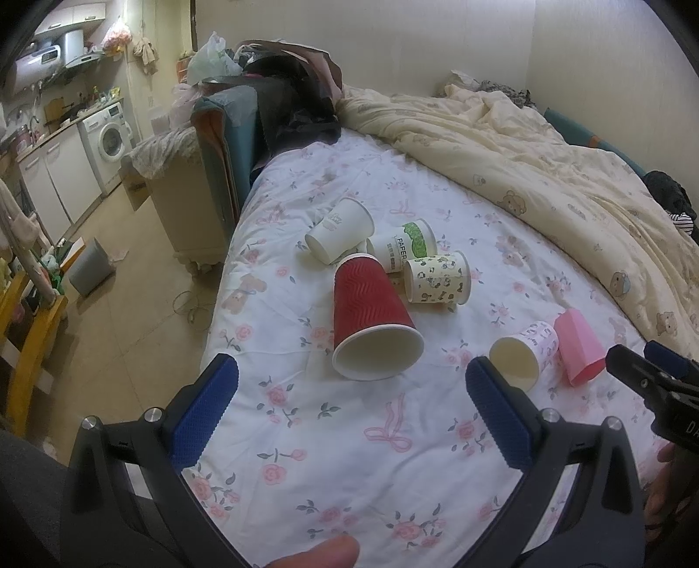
What's the end-to-end length of the red ripple cup at pixel (371, 323), in cm? Roughly 12.9 centimeters at its longest.
How wide is the red ripple cup at pixel (371, 323) where the fingers would close on it, in cm? The red ripple cup at pixel (371, 323): about 7.5 centimeters.
Out of the red ripple cup at pixel (371, 323) and the white cup at pixel (338, 229), which is closer in? Closer: the red ripple cup
Not the pixel distance, the real one: how far is the flowered bed sheet at pixel (349, 458) from the white cup at pixel (338, 229), in cm? I get 27.4 centimeters.
